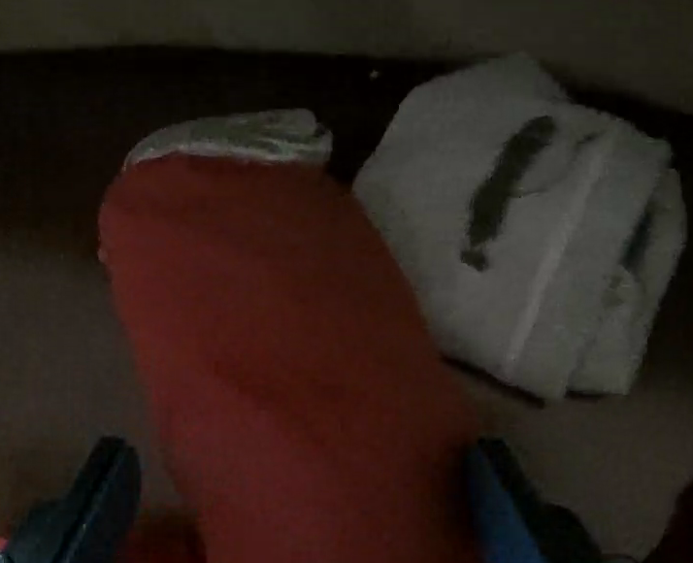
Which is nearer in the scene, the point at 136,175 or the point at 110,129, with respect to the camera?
the point at 136,175

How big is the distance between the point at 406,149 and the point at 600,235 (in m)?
0.05

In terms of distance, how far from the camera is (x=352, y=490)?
0.10 m

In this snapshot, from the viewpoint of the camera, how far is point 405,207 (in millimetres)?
145

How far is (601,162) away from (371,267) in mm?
61

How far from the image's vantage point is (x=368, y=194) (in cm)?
15.1

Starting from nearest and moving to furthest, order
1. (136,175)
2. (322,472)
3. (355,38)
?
1. (322,472)
2. (136,175)
3. (355,38)

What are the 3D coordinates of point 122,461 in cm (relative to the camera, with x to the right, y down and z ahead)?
(-4.1, 3.3, 10.1)

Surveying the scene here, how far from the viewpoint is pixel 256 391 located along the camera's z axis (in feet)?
0.33

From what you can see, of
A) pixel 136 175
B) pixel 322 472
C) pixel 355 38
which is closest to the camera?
pixel 322 472

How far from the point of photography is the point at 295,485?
0.309ft

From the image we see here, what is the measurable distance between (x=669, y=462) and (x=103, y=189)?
177mm

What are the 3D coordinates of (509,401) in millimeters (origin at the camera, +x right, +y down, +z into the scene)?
(39, 29, 139)

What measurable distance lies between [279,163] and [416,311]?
44mm

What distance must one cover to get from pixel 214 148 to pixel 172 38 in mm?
75

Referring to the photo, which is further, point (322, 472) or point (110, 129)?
point (110, 129)

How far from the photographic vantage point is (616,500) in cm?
13.0

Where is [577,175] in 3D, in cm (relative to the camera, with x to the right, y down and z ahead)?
(5.4, -2.5, 13.1)

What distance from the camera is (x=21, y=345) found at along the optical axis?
0.16 m

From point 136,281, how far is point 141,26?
10.7 cm

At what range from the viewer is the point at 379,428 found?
0.344 ft

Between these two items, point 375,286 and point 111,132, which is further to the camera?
point 111,132

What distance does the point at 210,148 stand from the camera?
5.02 inches
